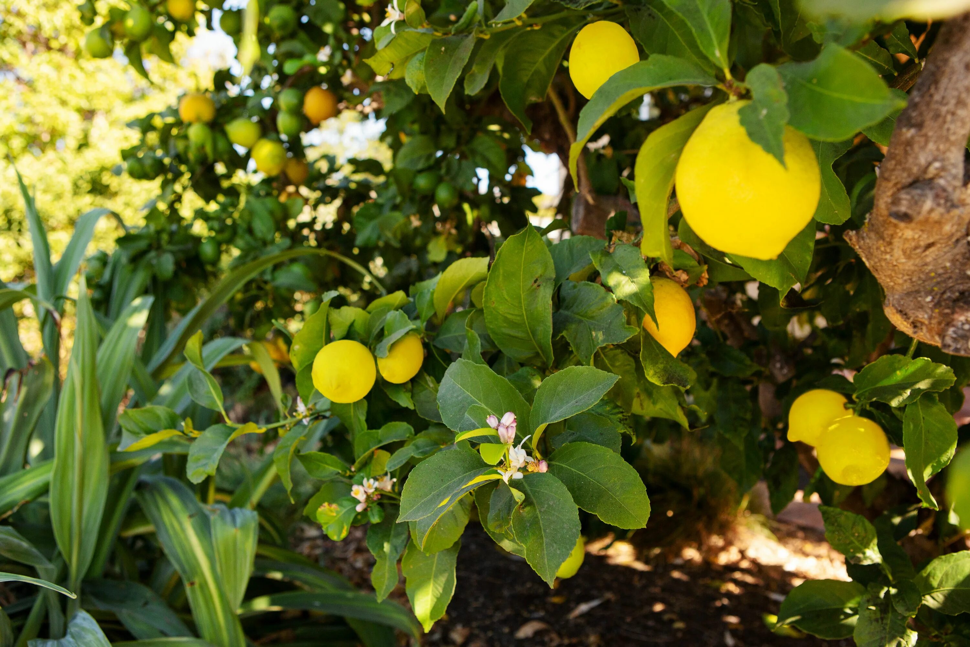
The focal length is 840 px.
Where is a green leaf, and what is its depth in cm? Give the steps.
Pixel: (80, 452)
Endpoints: (74, 586), (82, 278)
Size in the image = sqrt((82 - 74)^2 + (586 - 278)^2) = 308 px
Physical size: about 37.8 cm
Distance from the camera = focal length * physical size / size in the image = 840 * 37.8 / 308 = 103.1 cm
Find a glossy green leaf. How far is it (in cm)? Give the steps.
Pixel: (631, 91)
Endpoints: (569, 148), (686, 60)
Size in the image = sqrt((686 - 569)^2 + (148 - 60)^2) = 146 px
Physical size: about 7.3 cm
Distance from the camera = focal length * physical size / size in the image = 840 * 7.3 / 146 = 42.0 cm
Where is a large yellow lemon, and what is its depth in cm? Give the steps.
Pixel: (745, 186)
Endpoints: (689, 140), (799, 231)
Size in the image = sqrt((799 - 689)^2 + (231 - 140)^2) = 143 px
Physical size: about 7.0 cm
Distance from the camera = focal length * physical size / size in the image = 840 * 7.0 / 143 = 41.1 cm
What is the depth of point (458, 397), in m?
0.55
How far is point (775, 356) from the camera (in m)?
1.07
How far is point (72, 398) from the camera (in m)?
1.03
